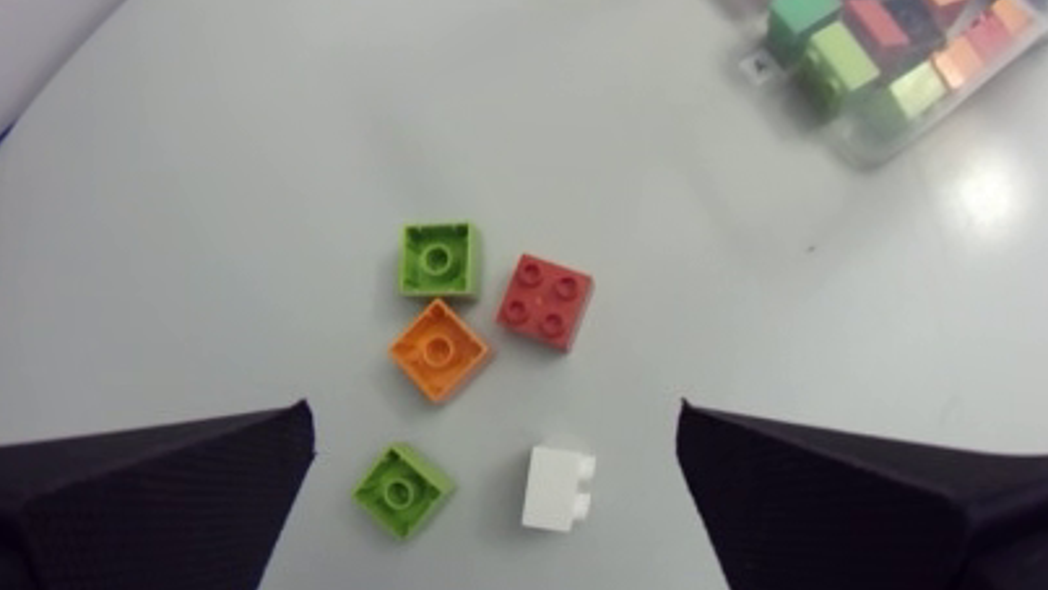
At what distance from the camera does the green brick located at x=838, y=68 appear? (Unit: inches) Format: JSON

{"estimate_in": 8.5}

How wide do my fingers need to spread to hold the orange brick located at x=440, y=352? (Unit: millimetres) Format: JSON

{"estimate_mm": 33}

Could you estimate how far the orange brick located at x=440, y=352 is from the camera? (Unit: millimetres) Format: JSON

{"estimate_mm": 252}

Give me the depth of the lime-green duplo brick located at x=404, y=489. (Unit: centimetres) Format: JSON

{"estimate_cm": 24.7}

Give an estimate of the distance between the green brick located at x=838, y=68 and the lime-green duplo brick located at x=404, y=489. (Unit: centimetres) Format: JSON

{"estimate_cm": 26.8}

